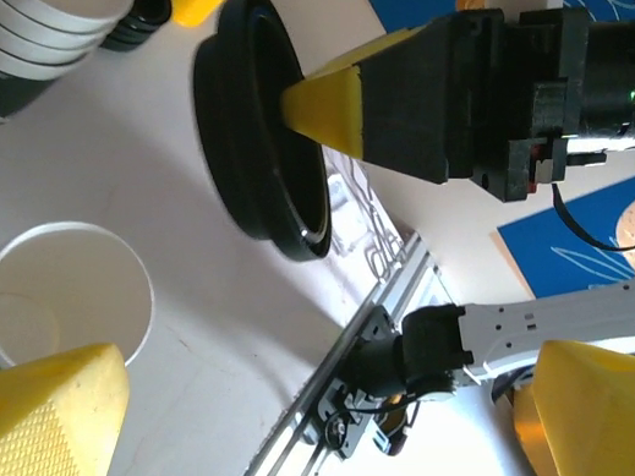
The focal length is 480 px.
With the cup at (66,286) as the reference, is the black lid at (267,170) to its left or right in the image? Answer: Right
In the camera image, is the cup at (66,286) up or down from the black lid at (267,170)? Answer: Down
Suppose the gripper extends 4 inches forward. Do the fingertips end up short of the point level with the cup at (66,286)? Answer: Yes
